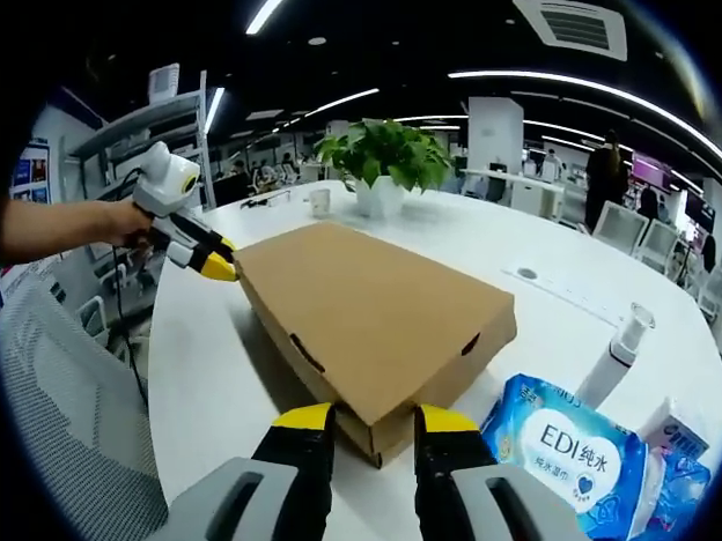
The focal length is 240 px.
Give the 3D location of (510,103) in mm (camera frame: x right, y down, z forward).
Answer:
(3192, -3828, 3724)

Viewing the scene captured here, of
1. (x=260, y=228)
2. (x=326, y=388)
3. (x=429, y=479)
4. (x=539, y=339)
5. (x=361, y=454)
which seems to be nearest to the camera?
(x=429, y=479)

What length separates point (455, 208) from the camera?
0.813 meters

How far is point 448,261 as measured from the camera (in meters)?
0.432

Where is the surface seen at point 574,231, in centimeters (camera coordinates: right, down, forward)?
(77.8, -16.7, 64.2)

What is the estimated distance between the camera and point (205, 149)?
1.518m

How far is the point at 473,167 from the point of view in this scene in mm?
4869

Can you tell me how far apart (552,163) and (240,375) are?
588.1 centimetres

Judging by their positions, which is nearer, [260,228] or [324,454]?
[324,454]

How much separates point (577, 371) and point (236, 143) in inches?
278.76

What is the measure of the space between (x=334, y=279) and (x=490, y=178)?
4875mm

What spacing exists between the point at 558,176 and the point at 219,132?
806.9cm

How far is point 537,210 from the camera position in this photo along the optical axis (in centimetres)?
233.7

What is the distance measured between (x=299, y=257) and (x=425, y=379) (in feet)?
0.608

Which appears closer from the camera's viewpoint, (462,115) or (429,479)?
(429,479)

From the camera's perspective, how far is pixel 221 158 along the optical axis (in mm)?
5149

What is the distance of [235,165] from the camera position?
5.197 meters

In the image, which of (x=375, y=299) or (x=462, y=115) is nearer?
(x=375, y=299)

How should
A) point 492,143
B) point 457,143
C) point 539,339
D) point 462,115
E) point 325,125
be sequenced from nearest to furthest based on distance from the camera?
point 539,339, point 492,143, point 462,115, point 457,143, point 325,125

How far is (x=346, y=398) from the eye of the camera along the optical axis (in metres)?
0.104

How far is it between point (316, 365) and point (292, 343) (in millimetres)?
28

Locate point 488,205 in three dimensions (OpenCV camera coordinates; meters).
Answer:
(0.522, -0.282, 0.894)

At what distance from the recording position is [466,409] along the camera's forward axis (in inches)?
6.90
